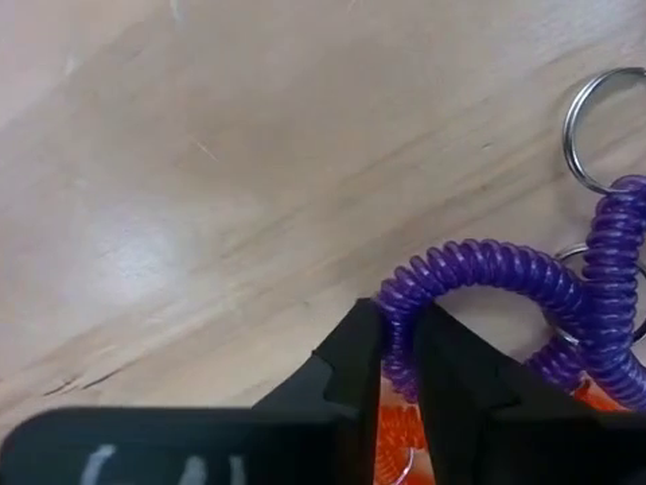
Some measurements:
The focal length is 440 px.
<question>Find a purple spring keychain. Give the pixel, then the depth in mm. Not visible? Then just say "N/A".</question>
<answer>(x=602, y=303), 84 millimetres</answer>
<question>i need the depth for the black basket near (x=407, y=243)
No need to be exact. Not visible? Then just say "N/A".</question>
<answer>N/A</answer>
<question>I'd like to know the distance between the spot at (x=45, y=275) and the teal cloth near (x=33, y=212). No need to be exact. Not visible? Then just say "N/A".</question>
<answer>N/A</answer>
